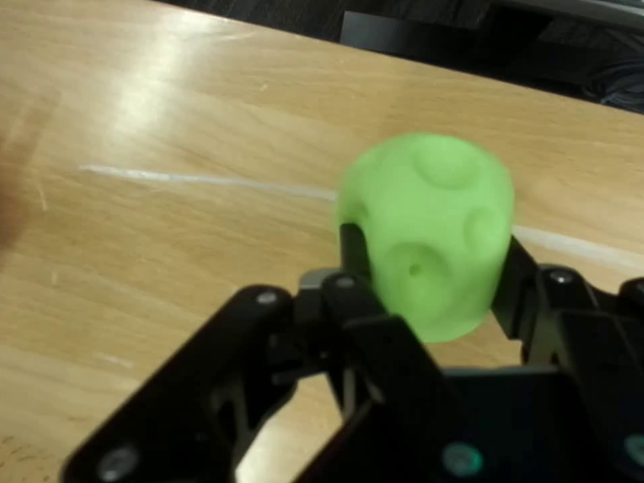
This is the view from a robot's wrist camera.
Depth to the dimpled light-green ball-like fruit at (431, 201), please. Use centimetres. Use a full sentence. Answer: The range from the camera to the dimpled light-green ball-like fruit at (431, 201) is 14.5 cm.
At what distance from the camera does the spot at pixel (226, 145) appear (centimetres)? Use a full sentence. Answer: Relative to the camera, the spot at pixel (226, 145) sits at a depth of 21.3 cm.
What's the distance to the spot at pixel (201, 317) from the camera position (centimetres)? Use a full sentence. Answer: Along the camera's viewing axis, the spot at pixel (201, 317) is 21.5 cm out.
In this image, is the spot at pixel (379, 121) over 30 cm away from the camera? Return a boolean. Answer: false
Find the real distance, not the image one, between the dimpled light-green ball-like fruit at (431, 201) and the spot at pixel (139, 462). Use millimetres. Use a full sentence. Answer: The real-world distance between the dimpled light-green ball-like fruit at (431, 201) and the spot at pixel (139, 462) is approximately 102 mm.
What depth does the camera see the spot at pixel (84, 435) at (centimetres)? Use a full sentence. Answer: Along the camera's viewing axis, the spot at pixel (84, 435) is 22.8 cm out.
